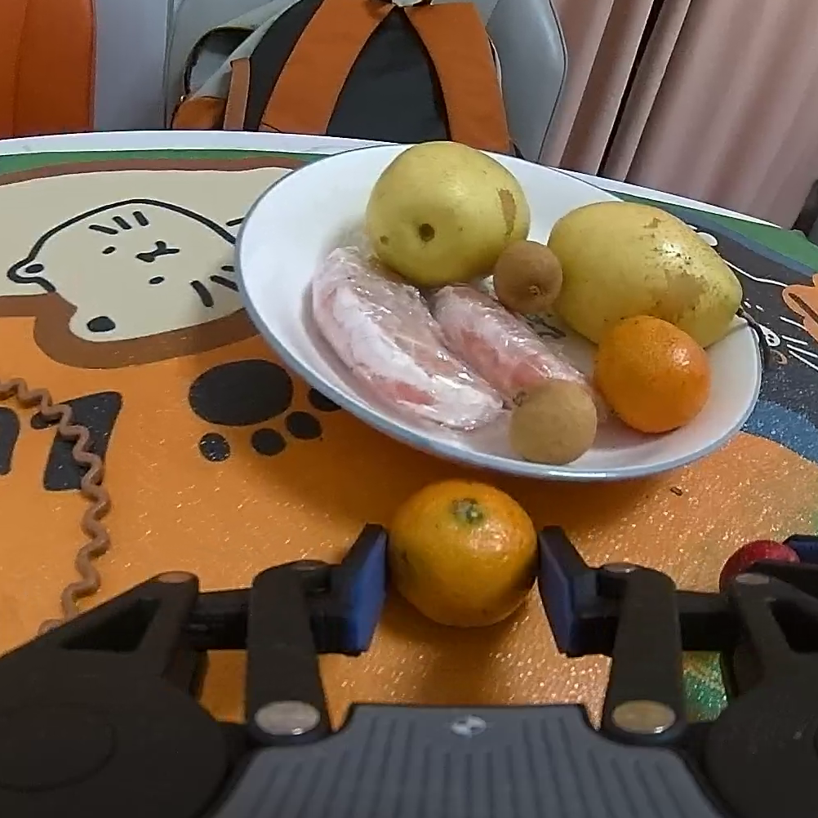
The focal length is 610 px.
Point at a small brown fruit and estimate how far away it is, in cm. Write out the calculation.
Pixel: (555, 420)
Edge pixels: (509, 422), (597, 422)
Size in the image = 597 - 509 = 88 px
Real size ~ 2.7 cm
Depth = focal length * real size / size in the image = 610 * 2.7 / 88 = 18.7 cm
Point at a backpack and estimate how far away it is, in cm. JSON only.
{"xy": [351, 67], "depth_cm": 55.4}
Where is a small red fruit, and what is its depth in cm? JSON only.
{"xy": [778, 557], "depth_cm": 14.9}
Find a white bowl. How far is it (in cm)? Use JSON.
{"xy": [310, 211], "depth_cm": 24.0}
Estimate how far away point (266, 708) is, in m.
0.059
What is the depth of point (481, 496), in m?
0.152
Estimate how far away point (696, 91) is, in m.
1.413
